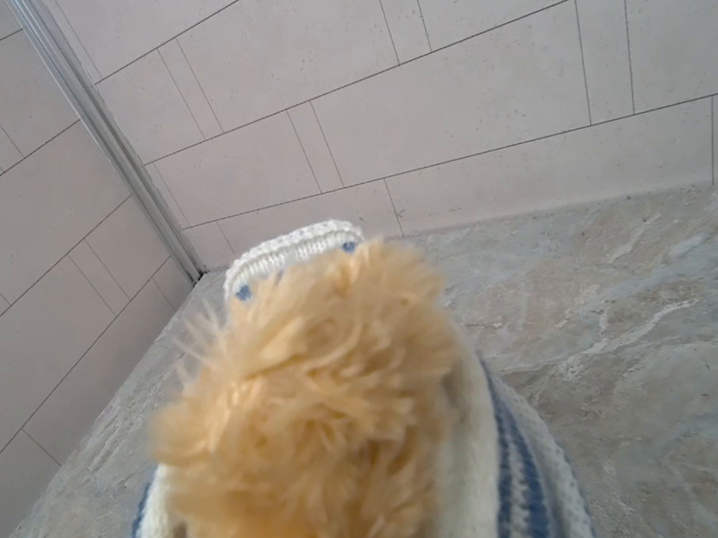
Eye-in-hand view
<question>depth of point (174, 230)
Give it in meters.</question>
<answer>Its depth is about 0.853m.</answer>
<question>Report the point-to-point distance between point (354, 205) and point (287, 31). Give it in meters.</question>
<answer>~0.230m</answer>
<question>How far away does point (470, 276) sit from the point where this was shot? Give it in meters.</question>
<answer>The camera is 0.573m from point (470, 276).</answer>
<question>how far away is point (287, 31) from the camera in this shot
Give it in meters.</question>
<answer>It's 0.613m away.</answer>
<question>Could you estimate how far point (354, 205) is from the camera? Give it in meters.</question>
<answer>Somewhere near 0.725m.</answer>
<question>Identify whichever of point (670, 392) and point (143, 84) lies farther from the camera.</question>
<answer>Point (143, 84) is more distant.</answer>
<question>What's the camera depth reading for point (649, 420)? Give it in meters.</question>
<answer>I'd say 0.379m.</answer>
